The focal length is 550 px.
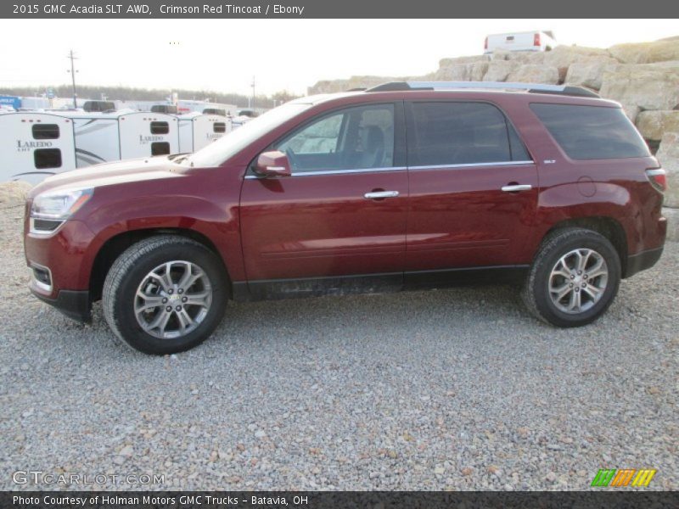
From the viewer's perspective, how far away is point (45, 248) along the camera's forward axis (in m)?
3.53

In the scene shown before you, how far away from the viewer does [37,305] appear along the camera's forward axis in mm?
4504

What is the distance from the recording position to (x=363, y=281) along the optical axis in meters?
3.97

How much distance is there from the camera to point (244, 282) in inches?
149

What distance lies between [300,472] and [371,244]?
176 centimetres

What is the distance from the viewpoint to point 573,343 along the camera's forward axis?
4059 mm

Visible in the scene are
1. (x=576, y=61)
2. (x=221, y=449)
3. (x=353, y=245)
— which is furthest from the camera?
(x=576, y=61)

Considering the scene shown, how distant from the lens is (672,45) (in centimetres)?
1555

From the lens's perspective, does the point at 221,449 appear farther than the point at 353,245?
No

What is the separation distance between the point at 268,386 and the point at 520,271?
2163mm

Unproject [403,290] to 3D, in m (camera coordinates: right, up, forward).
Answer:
(0.48, -0.27, 4.11)

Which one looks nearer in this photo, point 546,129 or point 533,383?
point 533,383

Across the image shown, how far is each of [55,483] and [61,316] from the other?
6.94 ft

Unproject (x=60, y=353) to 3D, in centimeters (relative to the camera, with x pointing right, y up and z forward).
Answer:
(-188, -67, 369)

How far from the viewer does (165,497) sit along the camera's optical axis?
2400 mm

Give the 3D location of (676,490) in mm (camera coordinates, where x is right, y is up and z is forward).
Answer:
(1558, -1094, 2527)

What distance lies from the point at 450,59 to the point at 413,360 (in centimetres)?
3923

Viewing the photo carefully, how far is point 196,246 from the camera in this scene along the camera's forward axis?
3.67 meters

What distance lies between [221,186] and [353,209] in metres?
0.91

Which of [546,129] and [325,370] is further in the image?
[546,129]

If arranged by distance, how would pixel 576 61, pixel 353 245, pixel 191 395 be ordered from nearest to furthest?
pixel 191 395, pixel 353 245, pixel 576 61

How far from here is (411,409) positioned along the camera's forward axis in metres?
3.12

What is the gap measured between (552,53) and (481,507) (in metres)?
28.0
